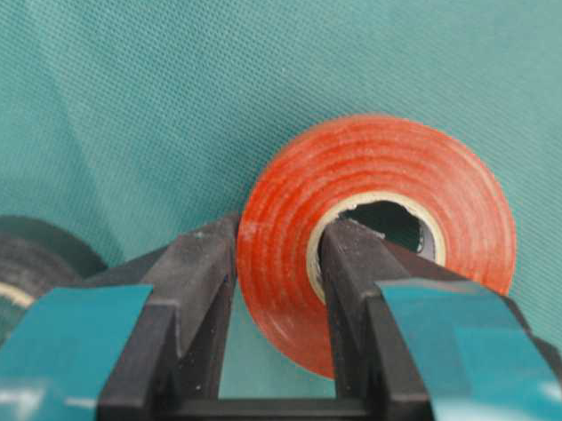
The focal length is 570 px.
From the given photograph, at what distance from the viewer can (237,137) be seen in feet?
0.56

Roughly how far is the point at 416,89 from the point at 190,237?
0.269 ft

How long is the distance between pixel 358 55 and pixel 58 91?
0.293ft

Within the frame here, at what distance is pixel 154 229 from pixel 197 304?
7.9 cm

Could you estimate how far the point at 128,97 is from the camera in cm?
16.7

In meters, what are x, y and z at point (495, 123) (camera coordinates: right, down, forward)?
(0.065, -0.026, 0.171)

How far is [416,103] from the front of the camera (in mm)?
169

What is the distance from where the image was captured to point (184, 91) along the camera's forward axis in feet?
0.55

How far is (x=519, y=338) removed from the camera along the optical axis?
7.8cm

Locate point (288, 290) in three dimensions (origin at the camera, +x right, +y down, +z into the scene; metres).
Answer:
(0.002, 0.020, 0.141)

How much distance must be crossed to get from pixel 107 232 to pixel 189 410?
110mm

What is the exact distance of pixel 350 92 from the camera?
168 millimetres

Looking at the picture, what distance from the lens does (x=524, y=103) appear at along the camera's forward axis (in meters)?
0.17

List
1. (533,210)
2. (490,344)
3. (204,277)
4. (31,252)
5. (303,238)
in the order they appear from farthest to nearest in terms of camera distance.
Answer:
1. (533,210)
2. (31,252)
3. (303,238)
4. (204,277)
5. (490,344)

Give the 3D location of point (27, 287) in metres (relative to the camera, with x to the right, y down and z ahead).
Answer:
(-0.072, 0.022, 0.160)

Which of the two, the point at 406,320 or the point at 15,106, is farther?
the point at 15,106

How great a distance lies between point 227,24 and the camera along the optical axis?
0.534ft

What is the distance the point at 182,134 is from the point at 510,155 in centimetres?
10.0

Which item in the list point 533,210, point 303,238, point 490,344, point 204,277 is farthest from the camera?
point 533,210

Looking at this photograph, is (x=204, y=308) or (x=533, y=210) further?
(x=533, y=210)

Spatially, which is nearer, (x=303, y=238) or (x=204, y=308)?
(x=204, y=308)

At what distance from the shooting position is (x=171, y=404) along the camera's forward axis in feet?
0.27

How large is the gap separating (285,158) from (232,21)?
0.05 meters
